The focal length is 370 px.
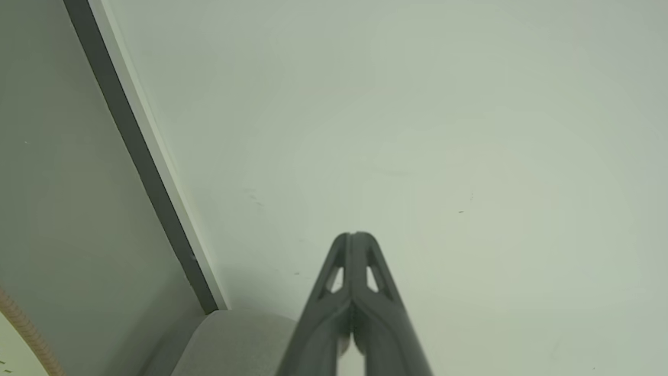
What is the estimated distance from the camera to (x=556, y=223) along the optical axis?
582 millimetres

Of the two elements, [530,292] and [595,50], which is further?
[530,292]

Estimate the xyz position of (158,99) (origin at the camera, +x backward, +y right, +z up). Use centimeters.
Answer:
(-61.6, -28.0, 14.0)

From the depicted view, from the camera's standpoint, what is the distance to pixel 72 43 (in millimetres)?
588

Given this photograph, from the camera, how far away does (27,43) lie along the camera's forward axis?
533 millimetres

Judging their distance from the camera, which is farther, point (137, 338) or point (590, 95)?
point (137, 338)

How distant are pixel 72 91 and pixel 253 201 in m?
0.33

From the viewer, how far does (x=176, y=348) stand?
2.397 feet

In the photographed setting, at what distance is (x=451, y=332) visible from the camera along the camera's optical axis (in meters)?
0.74

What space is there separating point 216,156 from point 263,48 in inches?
7.74

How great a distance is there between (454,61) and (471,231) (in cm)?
28.6

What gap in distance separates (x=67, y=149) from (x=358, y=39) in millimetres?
474

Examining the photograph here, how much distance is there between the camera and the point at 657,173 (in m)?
0.52

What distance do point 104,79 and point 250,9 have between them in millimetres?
261

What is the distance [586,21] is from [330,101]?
369 millimetres

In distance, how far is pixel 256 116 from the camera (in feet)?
2.02

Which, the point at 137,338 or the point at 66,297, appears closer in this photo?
the point at 66,297

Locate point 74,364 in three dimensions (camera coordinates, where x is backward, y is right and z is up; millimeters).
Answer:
(-538, -398, -268)

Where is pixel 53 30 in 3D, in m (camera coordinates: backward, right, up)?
(-0.570, -0.415, 0.232)

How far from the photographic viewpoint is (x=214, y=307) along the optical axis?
31.68 inches

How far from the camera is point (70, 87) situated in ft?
1.96
